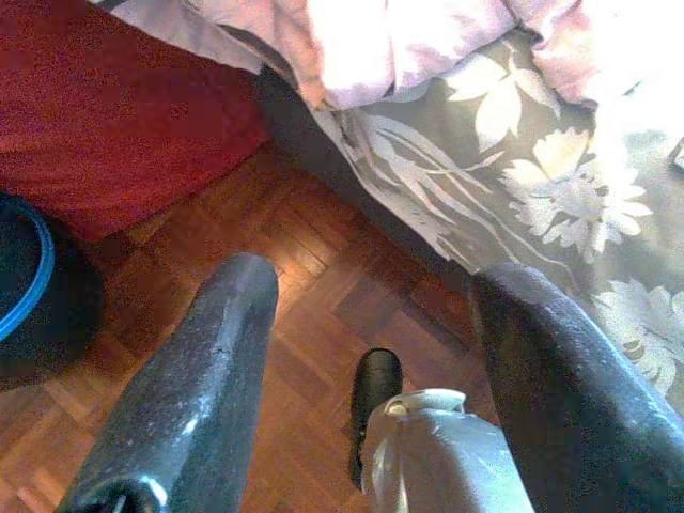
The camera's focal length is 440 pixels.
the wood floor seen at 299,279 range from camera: 703 mm.
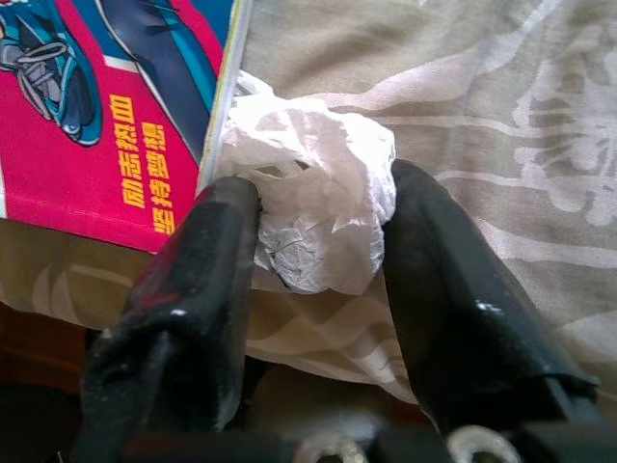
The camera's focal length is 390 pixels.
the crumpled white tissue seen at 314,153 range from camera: 93 mm.
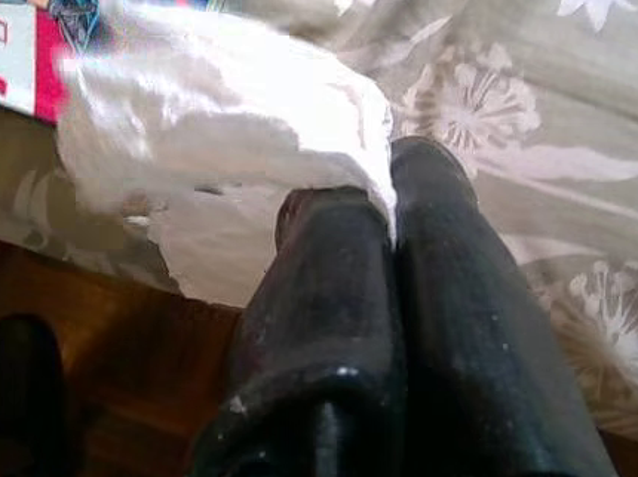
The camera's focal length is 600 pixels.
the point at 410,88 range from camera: 258 mm.
